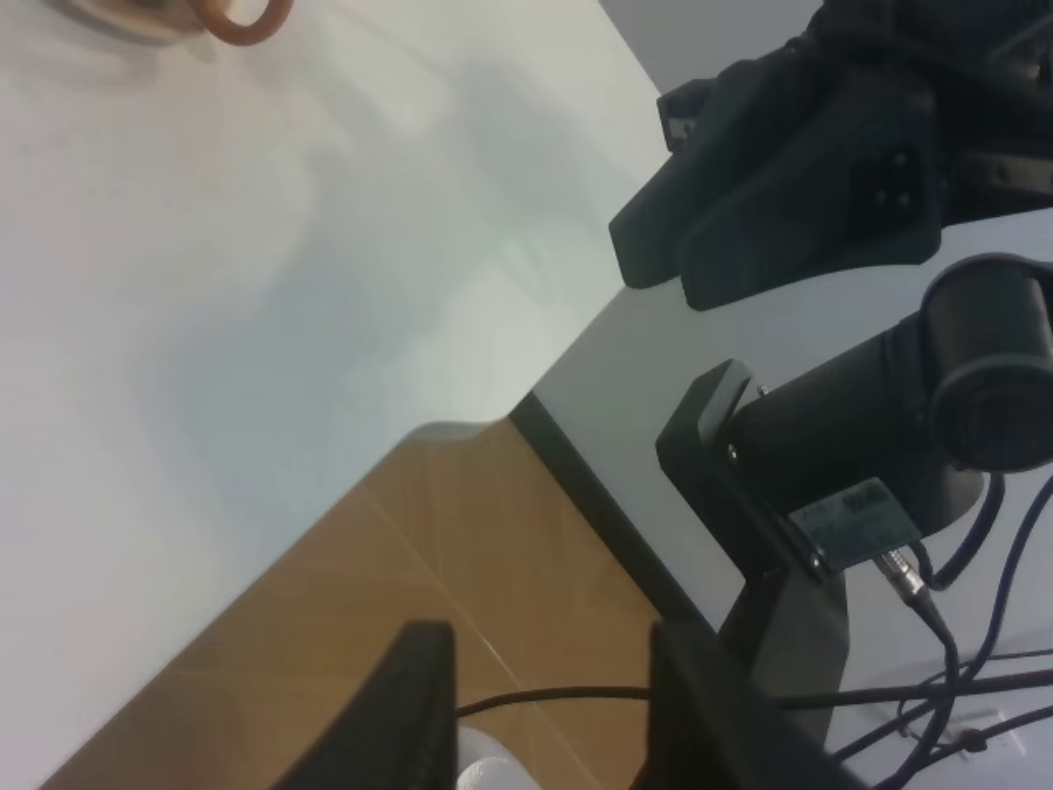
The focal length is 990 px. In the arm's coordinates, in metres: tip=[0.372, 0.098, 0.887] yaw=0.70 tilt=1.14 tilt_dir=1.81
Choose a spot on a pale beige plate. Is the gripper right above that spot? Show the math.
Pale beige plate: pixel (148, 25)
Where the gripper would land: below the picture
Error right in the picture ≈ -0.019 m
Error up in the picture ≈ 0.258 m
Picture right, in the arm's axes = (cos(yaw), sin(yaw)) = (cos(0.70), sin(0.70)) = (0.765, 0.644)
Picture up, in the arm's axes = (-sin(yaw), cos(yaw)) = (-0.644, 0.765)
Move = error right × picture right + error up × picture up = -0.019 × (0.765, 0.644) + 0.258 × (-0.644, 0.765) = (-0.181, 0.185) m
Goal = tip + move = (0.372, 0.098) + (-0.181, 0.185) = (0.191, 0.283) m
Length of the move = √((-0.181)² + 0.185²) = 0.259 m
Lined up (within 0.02 m)? 0.259 ≥ 0.02, so no
